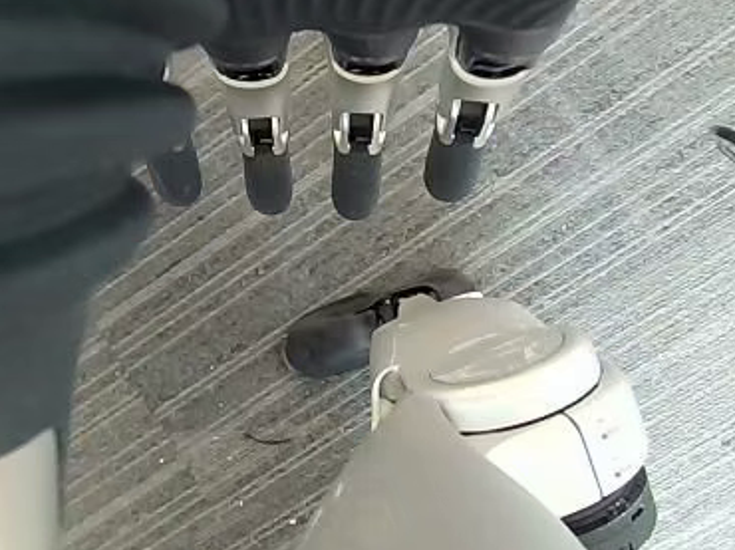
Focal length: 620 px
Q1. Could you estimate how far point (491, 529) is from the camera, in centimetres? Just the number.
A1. 17

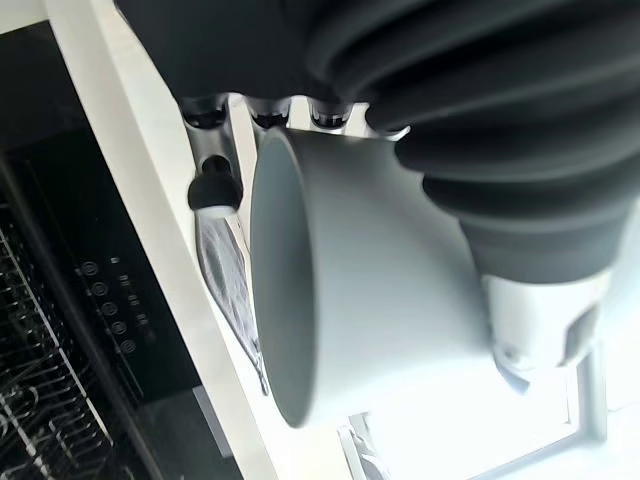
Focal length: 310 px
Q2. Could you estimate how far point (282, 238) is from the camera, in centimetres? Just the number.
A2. 15

